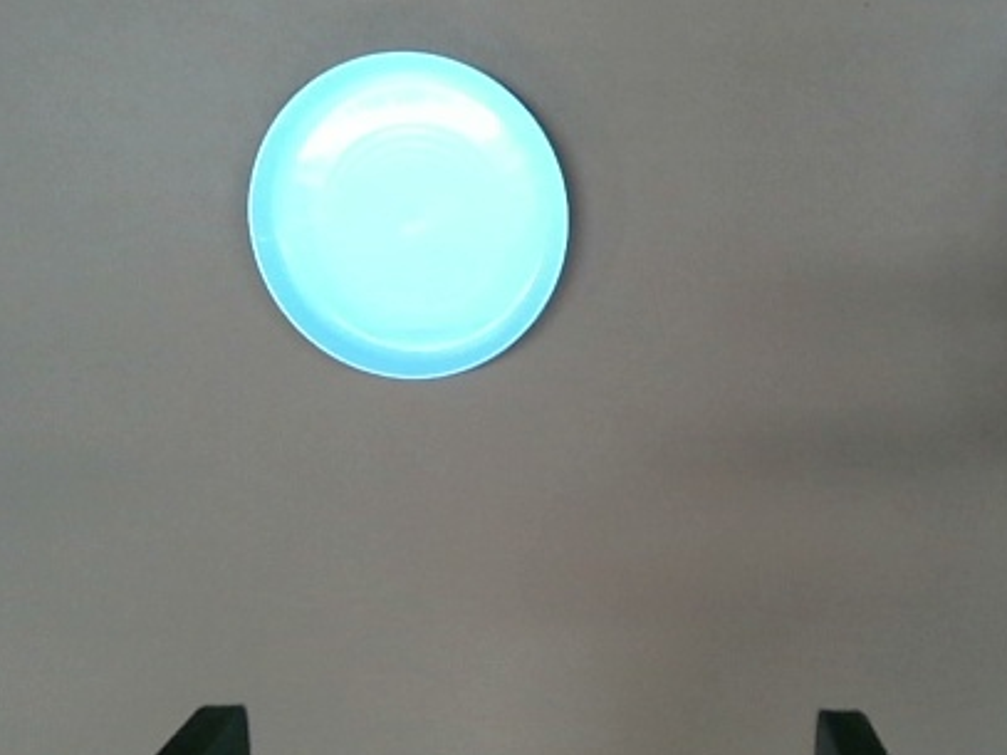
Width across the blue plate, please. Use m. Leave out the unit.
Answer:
0.184
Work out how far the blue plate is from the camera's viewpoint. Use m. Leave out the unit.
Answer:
0.558
